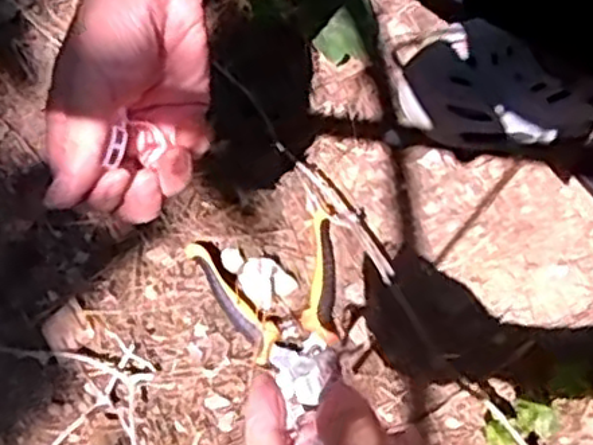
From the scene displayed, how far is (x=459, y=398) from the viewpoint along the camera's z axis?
616mm

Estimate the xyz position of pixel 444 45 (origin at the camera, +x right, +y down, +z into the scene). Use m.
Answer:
(0.119, -0.144, 0.679)

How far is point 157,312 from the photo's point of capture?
0.642 metres

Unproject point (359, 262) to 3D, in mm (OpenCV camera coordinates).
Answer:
(50, 33, 671)

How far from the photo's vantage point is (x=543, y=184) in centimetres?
68.5

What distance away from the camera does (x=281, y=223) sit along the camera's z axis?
26.43 inches

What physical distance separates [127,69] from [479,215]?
0.372 metres

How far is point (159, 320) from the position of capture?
0.640 meters

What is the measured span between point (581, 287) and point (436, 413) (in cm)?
15.4

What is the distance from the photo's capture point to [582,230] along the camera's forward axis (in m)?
0.668

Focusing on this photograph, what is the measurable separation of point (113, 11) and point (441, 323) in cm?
36.8

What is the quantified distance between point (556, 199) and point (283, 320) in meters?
0.244

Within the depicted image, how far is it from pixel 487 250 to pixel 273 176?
0.593 ft

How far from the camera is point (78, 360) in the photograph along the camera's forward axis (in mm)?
625

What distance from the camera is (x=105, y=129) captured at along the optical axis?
387 millimetres

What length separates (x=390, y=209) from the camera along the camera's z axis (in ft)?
2.242

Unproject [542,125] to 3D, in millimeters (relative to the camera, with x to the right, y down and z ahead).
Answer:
(197, -78, 676)

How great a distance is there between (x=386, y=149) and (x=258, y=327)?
7.37 inches
